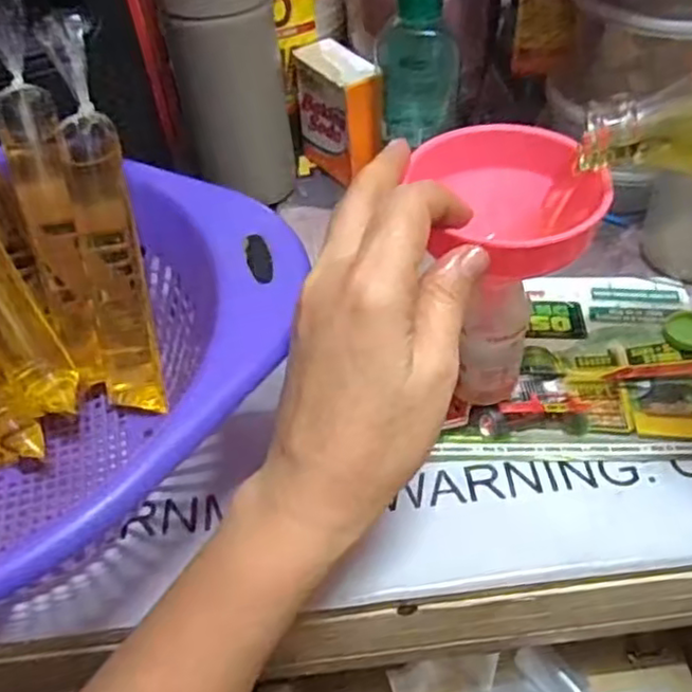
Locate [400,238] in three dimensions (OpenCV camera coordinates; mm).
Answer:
(19, -36, 241)

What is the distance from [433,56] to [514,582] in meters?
0.313

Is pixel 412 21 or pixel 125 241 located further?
pixel 412 21

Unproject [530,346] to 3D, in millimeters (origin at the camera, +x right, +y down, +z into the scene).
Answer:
(109, 1, 405)

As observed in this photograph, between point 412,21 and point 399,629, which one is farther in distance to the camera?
point 412,21

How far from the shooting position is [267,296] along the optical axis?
0.963 feet

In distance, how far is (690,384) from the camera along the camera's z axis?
1.240 feet

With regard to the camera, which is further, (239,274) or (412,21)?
(412,21)

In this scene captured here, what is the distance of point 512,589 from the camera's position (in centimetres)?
32.4

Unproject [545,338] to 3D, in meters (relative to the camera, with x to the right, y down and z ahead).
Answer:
(0.119, -0.004, 0.411)

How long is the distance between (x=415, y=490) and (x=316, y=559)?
4.70 inches

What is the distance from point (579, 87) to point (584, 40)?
28mm

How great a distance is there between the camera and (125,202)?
360mm

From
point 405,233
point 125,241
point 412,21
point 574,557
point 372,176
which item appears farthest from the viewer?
point 412,21

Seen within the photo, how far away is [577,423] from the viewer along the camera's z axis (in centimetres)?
36.7

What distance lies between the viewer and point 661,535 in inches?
12.78

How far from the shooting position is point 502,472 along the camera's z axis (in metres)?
0.348

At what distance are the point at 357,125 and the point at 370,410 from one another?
0.994ft

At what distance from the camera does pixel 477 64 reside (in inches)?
19.77

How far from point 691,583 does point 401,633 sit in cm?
14.5

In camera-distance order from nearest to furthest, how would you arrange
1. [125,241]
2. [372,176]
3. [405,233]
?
[405,233]
[372,176]
[125,241]

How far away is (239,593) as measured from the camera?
236mm

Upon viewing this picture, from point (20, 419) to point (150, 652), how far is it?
0.158m
